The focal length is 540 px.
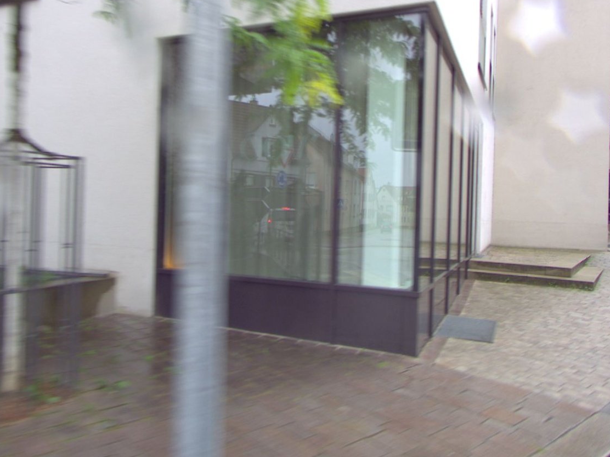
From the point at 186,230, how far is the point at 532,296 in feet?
17.6

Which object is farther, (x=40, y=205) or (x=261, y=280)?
(x=40, y=205)

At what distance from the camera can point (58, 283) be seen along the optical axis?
6796mm

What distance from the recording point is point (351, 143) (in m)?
5.97

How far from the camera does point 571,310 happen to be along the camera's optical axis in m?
7.76

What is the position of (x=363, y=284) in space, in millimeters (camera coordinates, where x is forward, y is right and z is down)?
(5509, 574, 537)

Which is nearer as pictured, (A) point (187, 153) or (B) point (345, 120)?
(B) point (345, 120)

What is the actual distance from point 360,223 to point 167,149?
2594mm

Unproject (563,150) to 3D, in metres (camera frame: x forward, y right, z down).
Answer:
(15.57, 7.07, -2.07)

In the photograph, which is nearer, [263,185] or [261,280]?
[261,280]

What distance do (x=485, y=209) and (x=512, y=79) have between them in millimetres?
5091

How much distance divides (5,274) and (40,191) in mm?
4087

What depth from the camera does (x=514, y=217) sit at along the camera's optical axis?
1604 cm

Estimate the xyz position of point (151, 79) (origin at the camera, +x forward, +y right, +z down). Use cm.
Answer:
(634, -183, -171)

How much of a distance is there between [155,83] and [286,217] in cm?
219

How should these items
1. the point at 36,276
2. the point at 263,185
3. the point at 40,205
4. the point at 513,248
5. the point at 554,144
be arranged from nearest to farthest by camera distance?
the point at 36,276
the point at 263,185
the point at 40,205
the point at 513,248
the point at 554,144

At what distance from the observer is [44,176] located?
275 inches

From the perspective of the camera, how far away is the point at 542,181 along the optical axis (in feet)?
51.8

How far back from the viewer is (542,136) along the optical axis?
51.7ft

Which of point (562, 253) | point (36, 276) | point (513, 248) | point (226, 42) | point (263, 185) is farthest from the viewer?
point (513, 248)

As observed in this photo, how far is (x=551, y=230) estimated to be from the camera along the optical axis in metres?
15.7

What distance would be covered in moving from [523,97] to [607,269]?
6.24 metres

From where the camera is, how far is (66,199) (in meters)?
6.84
